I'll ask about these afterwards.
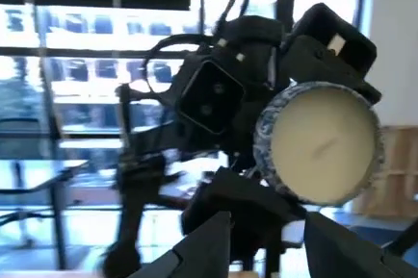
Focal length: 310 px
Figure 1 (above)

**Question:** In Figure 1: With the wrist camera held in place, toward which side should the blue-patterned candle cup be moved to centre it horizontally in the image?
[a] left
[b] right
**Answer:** a

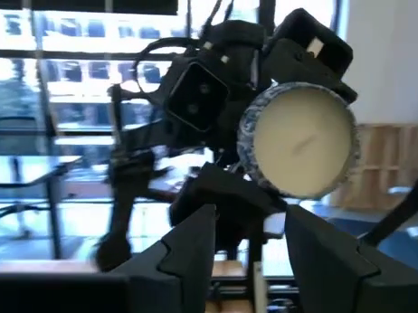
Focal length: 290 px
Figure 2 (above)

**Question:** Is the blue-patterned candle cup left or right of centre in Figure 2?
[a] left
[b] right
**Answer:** b

